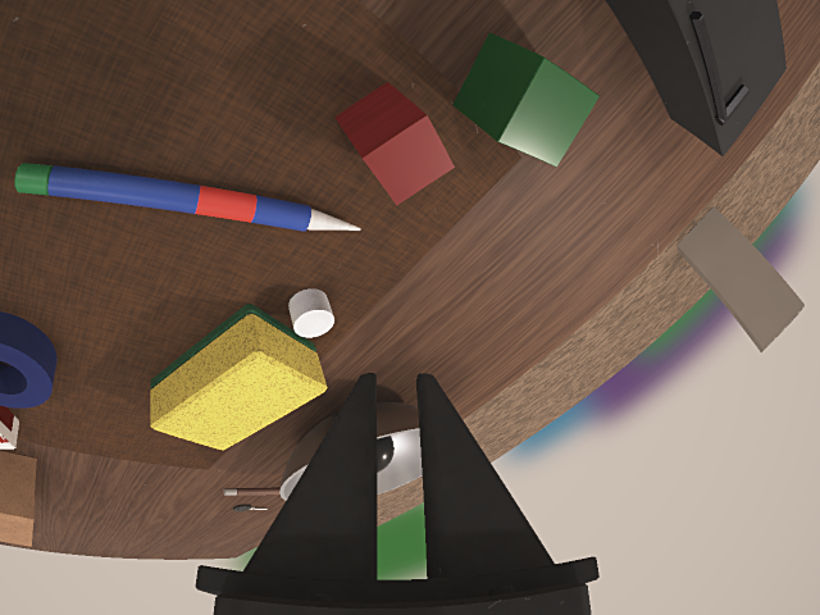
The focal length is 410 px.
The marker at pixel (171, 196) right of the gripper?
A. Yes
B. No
B
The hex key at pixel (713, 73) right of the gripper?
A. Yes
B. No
A
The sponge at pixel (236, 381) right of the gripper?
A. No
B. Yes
A
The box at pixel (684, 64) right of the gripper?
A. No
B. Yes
B
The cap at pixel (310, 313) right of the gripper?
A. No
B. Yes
A
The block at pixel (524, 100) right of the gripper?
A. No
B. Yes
B
